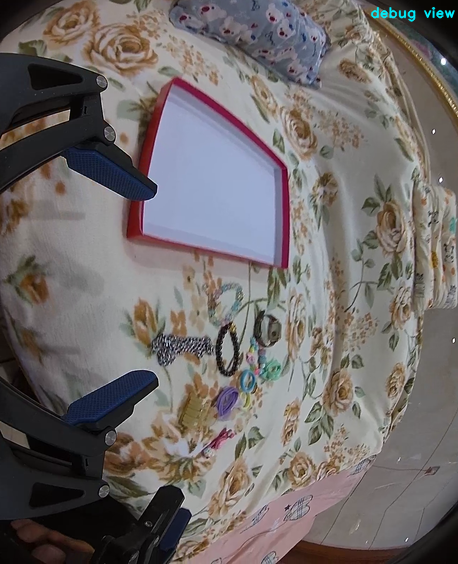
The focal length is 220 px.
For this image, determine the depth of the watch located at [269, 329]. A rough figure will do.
Approximately 375 mm.

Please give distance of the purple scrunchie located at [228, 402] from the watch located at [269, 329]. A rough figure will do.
Approximately 157 mm.

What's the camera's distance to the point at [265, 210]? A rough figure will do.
Approximately 361 mm.

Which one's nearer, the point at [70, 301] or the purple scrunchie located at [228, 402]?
The point at [70, 301].

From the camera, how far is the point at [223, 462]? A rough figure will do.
Approximately 266 mm.

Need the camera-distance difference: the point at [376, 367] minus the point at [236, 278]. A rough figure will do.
Approximately 266 mm.

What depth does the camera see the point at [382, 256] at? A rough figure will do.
Approximately 518 mm.

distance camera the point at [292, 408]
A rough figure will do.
Approximately 468 mm.

